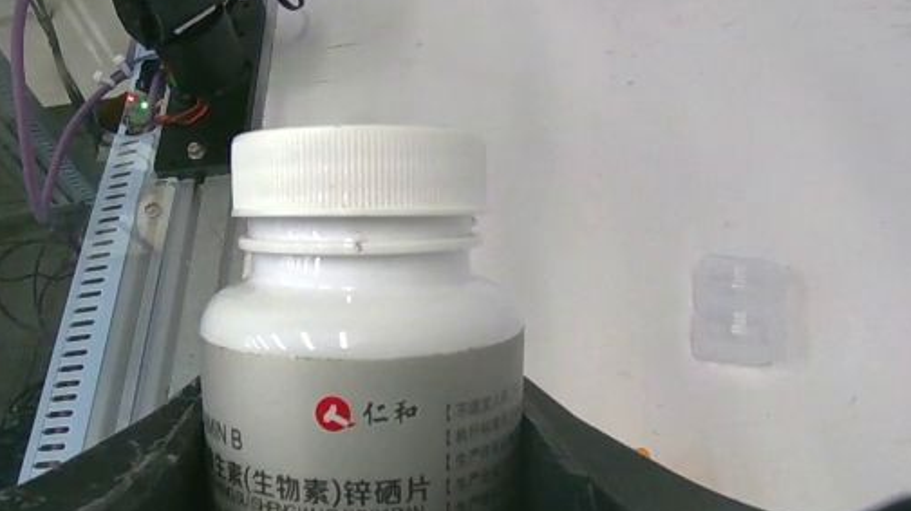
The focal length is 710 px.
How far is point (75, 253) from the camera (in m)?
0.517
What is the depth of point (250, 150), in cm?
9.9
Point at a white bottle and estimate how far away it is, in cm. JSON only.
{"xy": [364, 362], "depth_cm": 9.0}
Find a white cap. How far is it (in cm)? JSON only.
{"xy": [317, 170], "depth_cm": 9.3}
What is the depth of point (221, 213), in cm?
50.5
